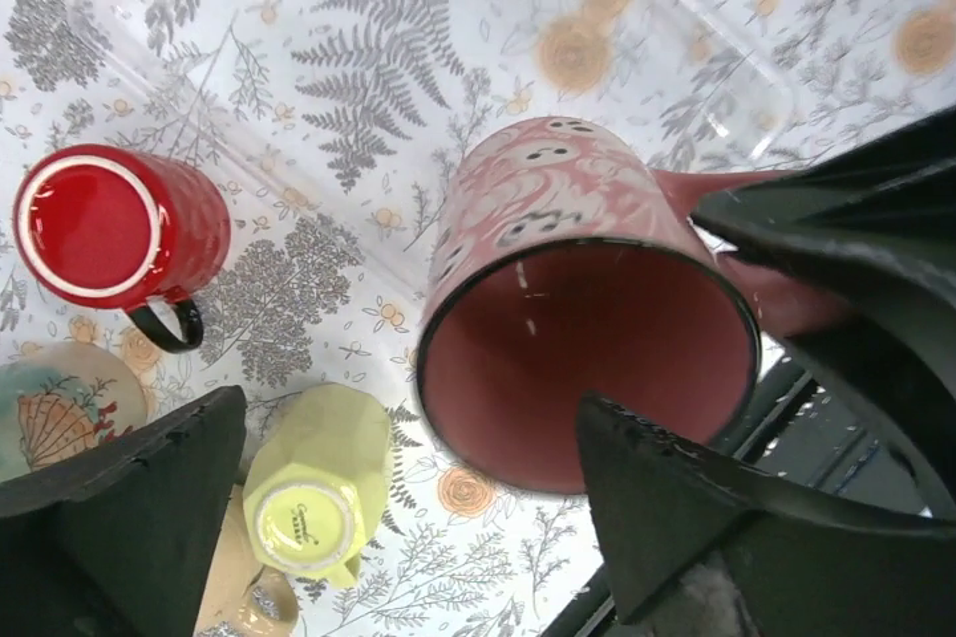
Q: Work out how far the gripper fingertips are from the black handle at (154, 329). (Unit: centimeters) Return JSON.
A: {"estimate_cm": 21.4}
